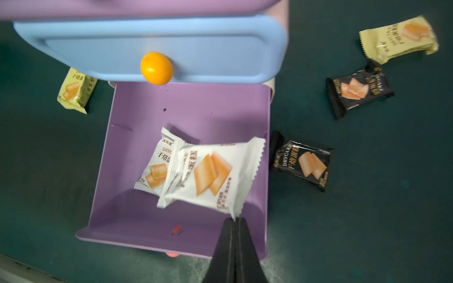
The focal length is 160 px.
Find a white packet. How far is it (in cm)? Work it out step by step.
Position in the image: (153, 178)
Endpoints: (146, 191), (173, 135)
Size in the image = √((173 - 146)² + (191 - 135)²) = 62 px
True size ≈ 8.4 cm
Depth = focal length × true size / size in the image = 160 × 8.4 / 62 = 21.7 cm
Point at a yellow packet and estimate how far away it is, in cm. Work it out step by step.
Position in the image: (389, 41)
Endpoints: (394, 24), (402, 54)
Size in the image = √((402 - 394)² + (54 - 24)²) = 31 px
True size ≈ 4.3 cm
Depth = focal length × true size / size in the image = 160 × 4.3 / 31 = 22.2 cm
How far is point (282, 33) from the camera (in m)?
0.099
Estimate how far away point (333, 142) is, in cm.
21.6
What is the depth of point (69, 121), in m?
0.277
